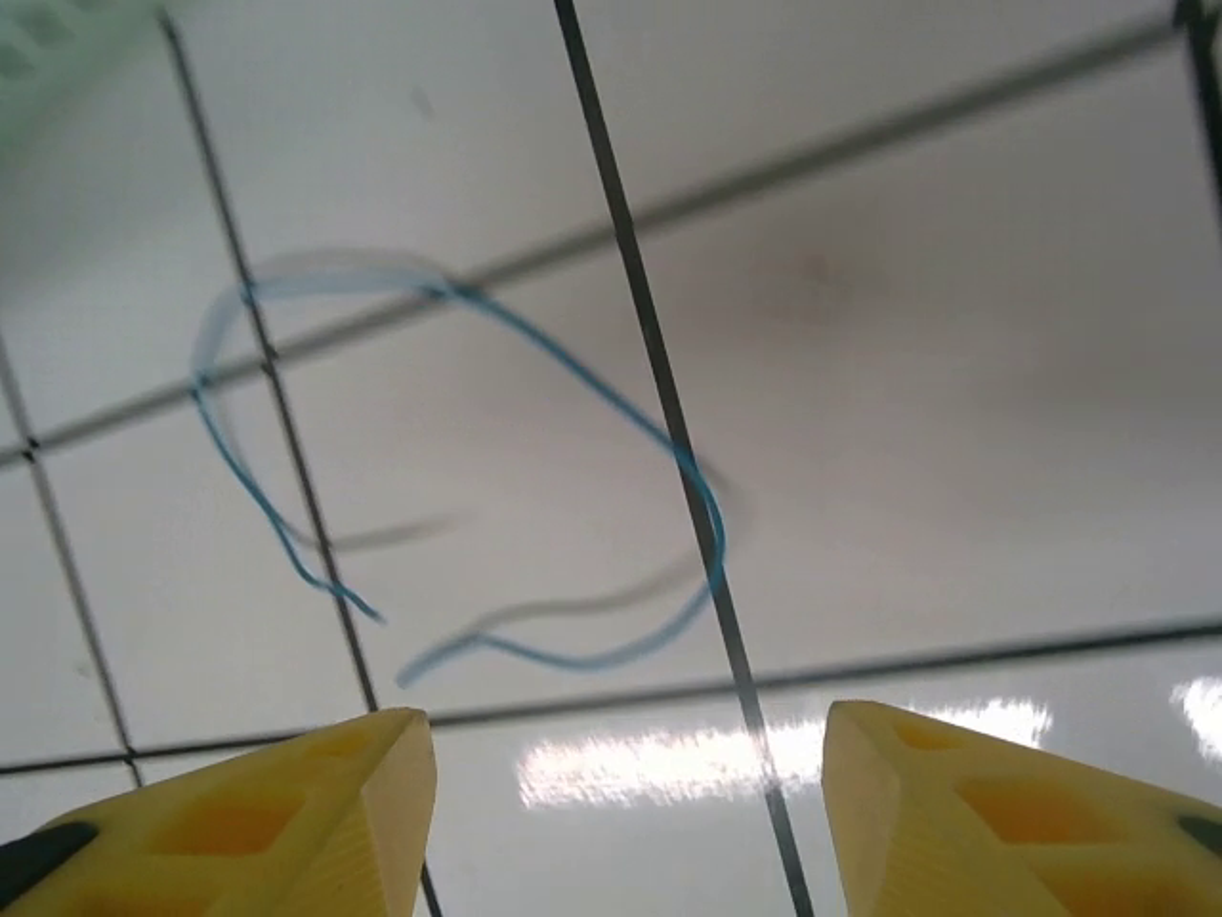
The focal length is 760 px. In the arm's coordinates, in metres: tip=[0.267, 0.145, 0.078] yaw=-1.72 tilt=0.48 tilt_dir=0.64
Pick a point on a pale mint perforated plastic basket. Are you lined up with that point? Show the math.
Pale mint perforated plastic basket: pixel (58, 42)
Spot straight below the gripper: (742, 587)
Offset right in the picture: about -0.154 m
Offset up in the picture: about 0.124 m
Picture right, in the arm's axes = (cos(yaw), sin(yaw)) = (cos(-1.72), sin(-1.72)) = (-0.149, -0.989)
Picture up, in the arm's axes = (-sin(yaw), cos(yaw)) = (0.989, -0.149)
Move = offset right * picture right + offset up * picture up = -0.154 * (-0.149, -0.989) + 0.124 * (0.989, -0.149) = (0.146, 0.134) m
Target = tip + move = (0.267, 0.145) + (0.146, 0.134) = (0.413, 0.279) m
Distance to move = sqrt(0.146^2 + 0.134^2) = 0.198 m
Lined up (within 0.02 m)? 0.198 >= 0.02, so no
